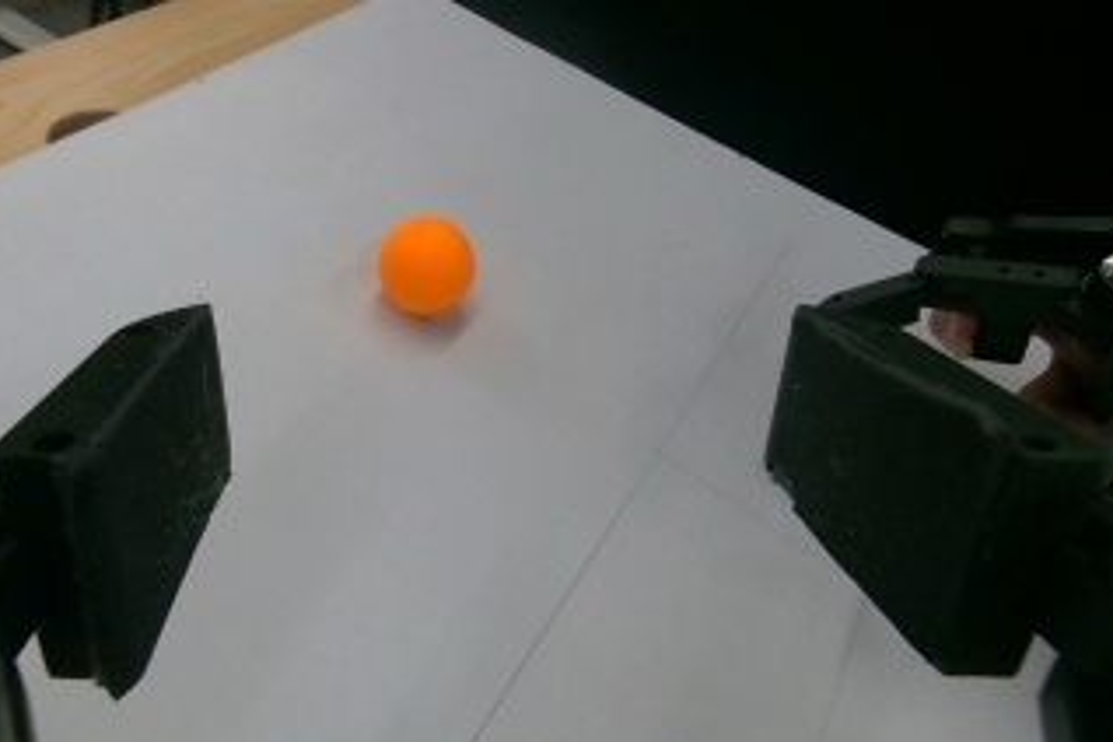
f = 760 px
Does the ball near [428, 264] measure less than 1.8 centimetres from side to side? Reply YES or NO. NO.
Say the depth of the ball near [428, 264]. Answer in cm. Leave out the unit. 29.7
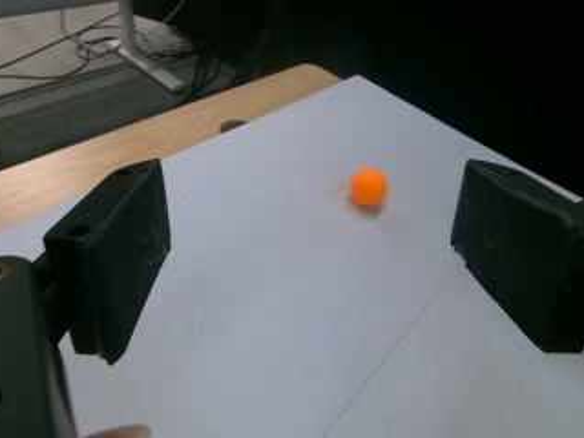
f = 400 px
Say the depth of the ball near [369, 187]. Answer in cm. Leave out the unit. 41.0
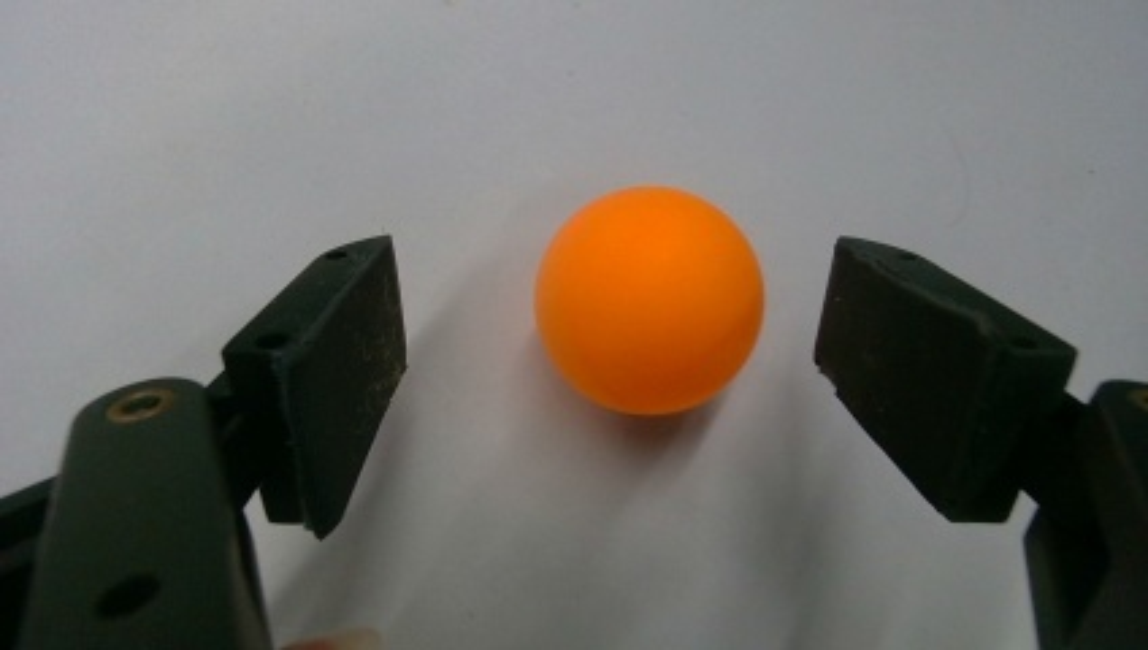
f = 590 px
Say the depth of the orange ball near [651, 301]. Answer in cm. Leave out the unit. 8.8
